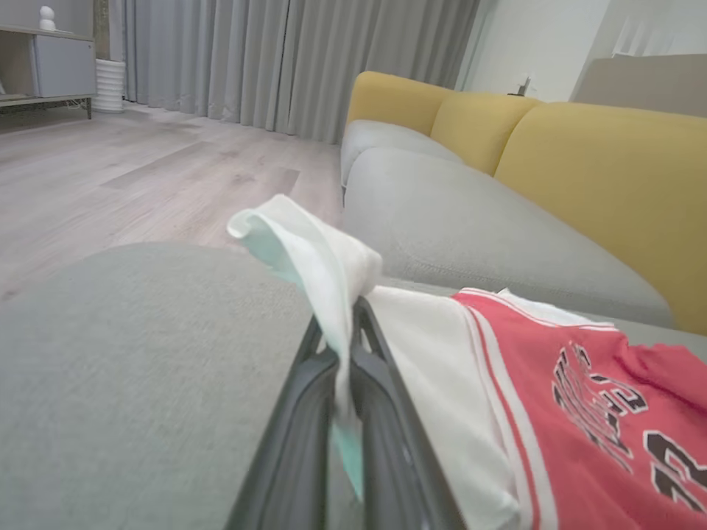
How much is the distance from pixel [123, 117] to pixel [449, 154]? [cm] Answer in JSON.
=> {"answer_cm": 237}
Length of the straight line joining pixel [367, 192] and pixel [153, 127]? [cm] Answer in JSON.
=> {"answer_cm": 224}
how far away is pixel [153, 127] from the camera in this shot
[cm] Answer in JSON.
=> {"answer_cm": 251}
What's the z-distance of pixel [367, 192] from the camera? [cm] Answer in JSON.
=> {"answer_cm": 100}
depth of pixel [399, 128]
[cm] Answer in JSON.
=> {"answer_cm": 230}
